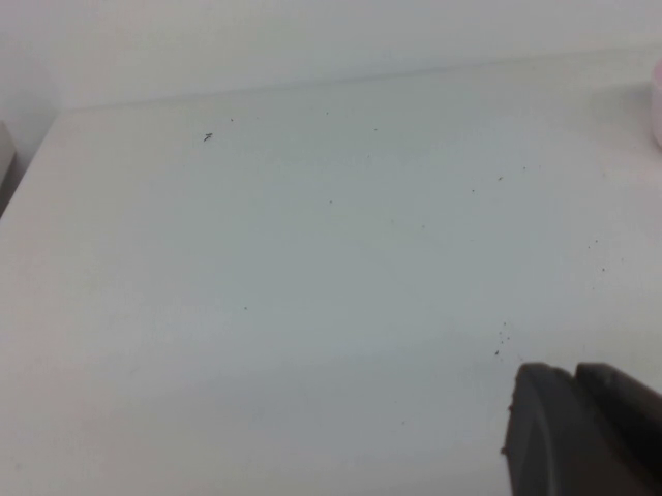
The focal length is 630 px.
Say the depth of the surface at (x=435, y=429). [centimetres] 28.8 cm from the camera.
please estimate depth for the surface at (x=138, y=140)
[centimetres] The camera is 52.6 cm from the surface at (x=138, y=140).
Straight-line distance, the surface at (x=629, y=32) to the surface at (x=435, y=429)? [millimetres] Somewhere around 462 mm.
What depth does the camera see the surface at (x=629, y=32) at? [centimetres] Approximately 57.4 cm.
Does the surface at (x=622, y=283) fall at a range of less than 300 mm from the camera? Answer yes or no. No.
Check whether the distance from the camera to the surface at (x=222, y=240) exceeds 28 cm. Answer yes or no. Yes.
